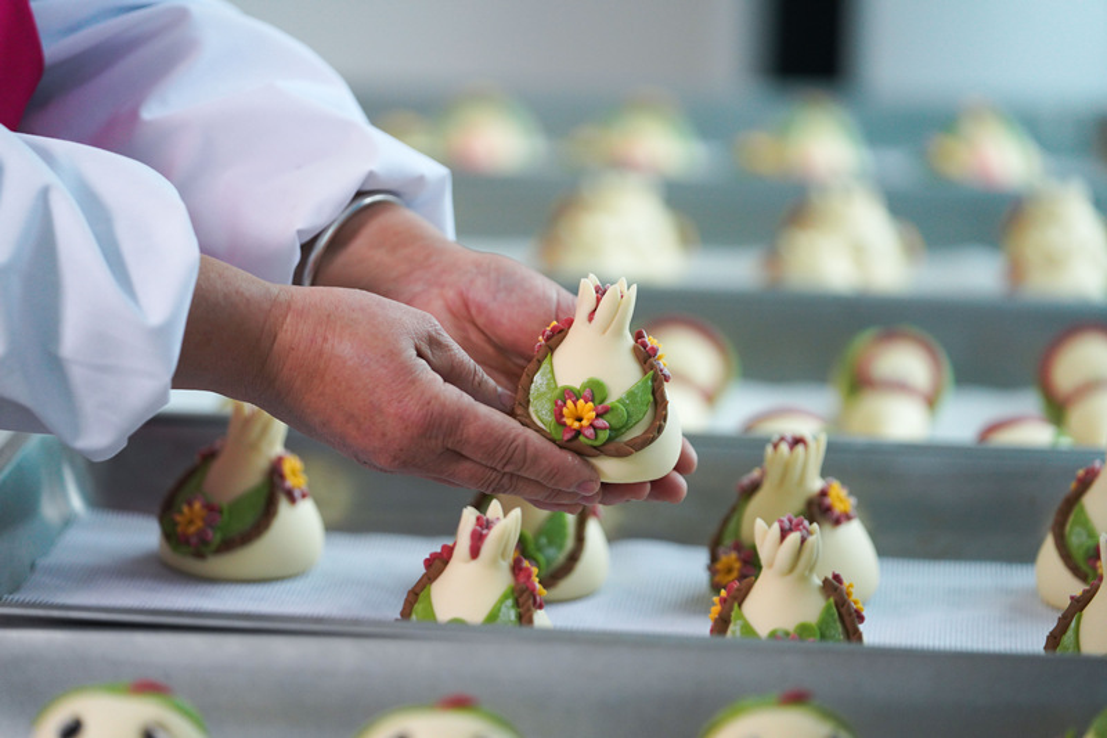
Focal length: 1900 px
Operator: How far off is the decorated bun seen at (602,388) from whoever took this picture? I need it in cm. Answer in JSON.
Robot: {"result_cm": 80.8}
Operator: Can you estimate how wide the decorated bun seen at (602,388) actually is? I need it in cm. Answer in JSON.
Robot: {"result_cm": 6.7}
